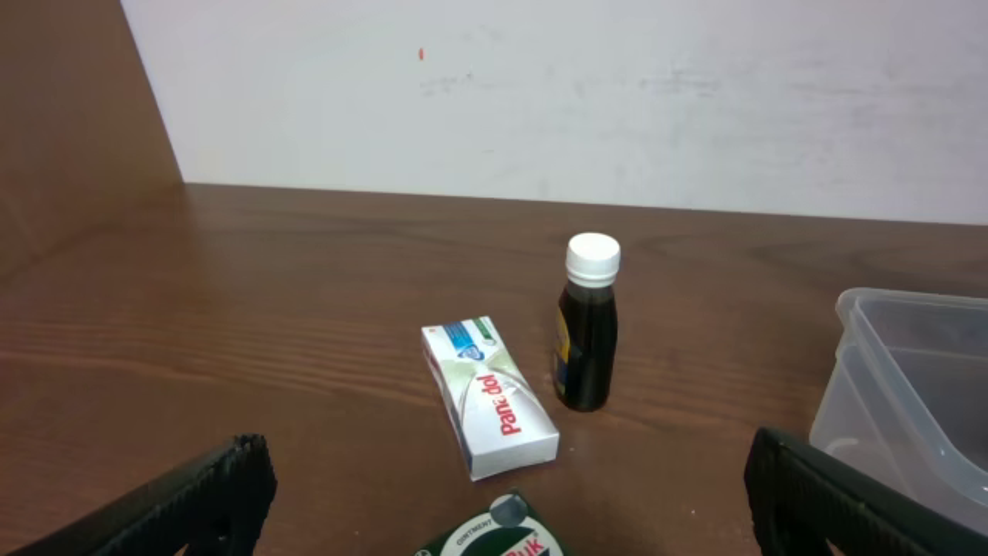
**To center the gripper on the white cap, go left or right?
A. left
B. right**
B

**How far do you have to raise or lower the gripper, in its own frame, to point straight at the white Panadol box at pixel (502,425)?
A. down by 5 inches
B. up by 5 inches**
A

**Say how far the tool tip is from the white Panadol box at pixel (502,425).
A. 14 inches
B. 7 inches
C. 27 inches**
B

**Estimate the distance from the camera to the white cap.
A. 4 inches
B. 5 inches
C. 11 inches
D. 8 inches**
C

